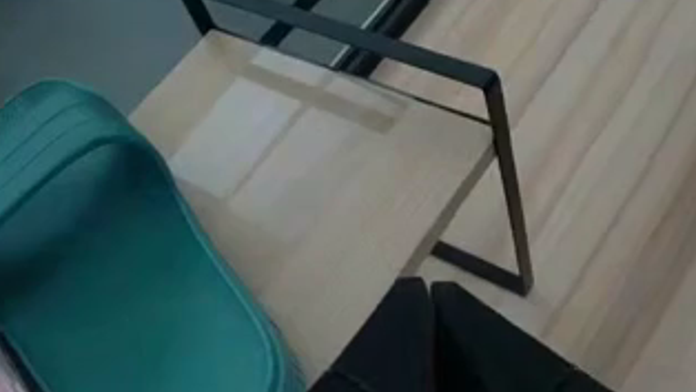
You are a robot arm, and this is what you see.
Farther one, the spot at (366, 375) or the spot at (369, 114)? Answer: The spot at (369, 114)
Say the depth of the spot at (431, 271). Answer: 0.453 m
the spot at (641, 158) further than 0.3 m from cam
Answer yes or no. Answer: Yes
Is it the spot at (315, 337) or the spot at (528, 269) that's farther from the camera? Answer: The spot at (528, 269)
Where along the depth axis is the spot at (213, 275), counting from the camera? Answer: 0.294 m
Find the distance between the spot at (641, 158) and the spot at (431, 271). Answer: 0.153 m
